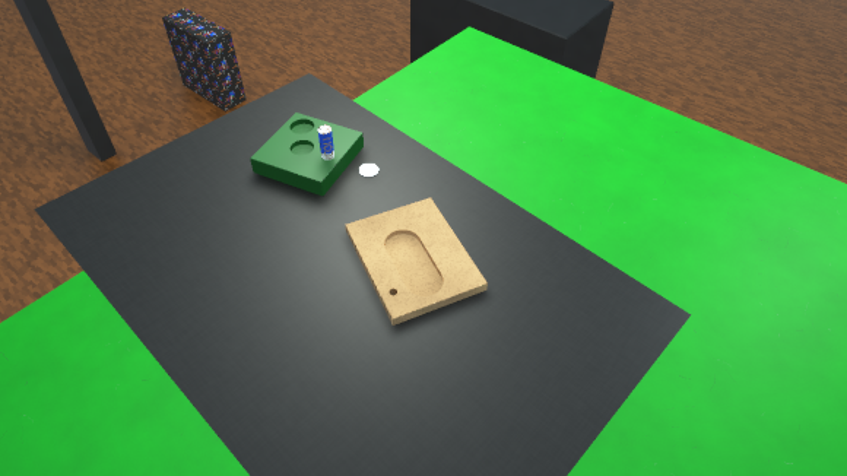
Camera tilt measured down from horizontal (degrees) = 49 degrees
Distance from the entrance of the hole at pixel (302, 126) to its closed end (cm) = 0.7 centimetres
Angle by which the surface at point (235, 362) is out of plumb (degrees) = 90 degrees
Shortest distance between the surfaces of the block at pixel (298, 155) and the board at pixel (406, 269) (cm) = 5.7 centimetres
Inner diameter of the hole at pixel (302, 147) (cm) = 2.6 centimetres
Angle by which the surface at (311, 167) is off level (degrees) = 0 degrees
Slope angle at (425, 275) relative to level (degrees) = 0 degrees
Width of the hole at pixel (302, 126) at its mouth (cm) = 2.8 centimetres
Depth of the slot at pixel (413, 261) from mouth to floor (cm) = 0.6 centimetres
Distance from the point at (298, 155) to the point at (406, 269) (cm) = 18.6 centimetres
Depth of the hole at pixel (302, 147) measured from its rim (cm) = 0.6 centimetres
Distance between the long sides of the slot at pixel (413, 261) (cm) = 3.6 centimetres
